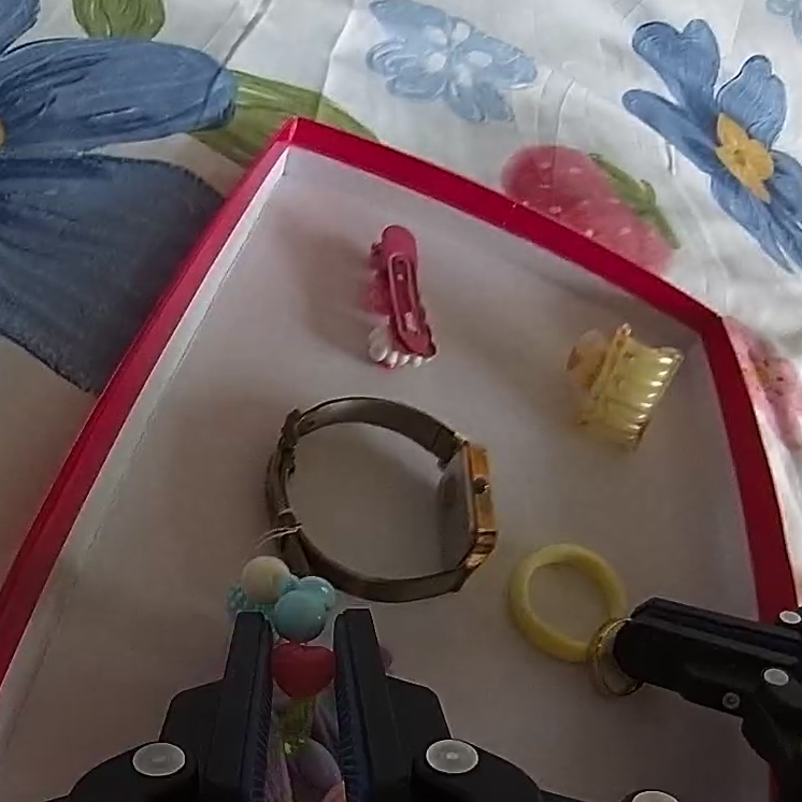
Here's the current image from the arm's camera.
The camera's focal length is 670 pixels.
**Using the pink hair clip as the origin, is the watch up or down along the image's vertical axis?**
down

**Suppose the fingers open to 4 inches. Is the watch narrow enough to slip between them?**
yep

